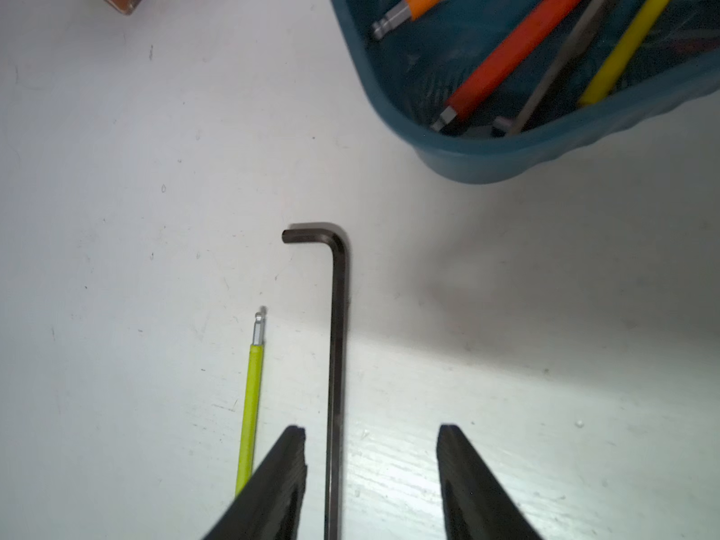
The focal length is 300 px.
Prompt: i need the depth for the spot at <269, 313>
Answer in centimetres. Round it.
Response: ~19 centimetres.

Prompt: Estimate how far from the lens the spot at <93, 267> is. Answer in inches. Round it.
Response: ~10 inches.

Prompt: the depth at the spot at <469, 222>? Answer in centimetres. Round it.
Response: ~16 centimetres.

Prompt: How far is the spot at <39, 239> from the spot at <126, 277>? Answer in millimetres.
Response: ~112 millimetres.

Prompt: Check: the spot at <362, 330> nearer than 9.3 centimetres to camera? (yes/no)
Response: No.

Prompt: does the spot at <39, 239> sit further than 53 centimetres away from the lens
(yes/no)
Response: No.

